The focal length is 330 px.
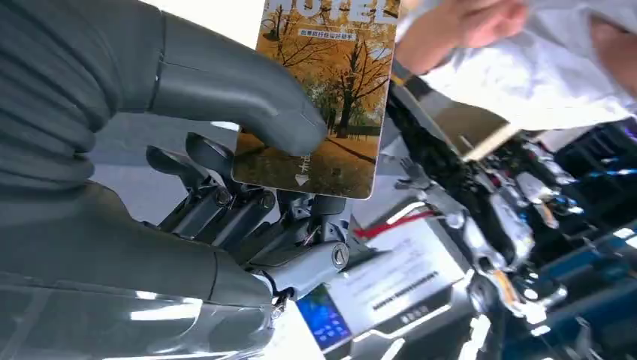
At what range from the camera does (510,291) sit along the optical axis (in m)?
1.759

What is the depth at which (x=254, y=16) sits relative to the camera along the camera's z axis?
0.411 meters

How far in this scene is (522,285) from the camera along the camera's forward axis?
1770 millimetres

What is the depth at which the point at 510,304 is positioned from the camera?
1774 mm

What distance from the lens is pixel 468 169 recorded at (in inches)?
76.68

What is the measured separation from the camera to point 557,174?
338.7 cm

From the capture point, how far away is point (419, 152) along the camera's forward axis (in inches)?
80.62
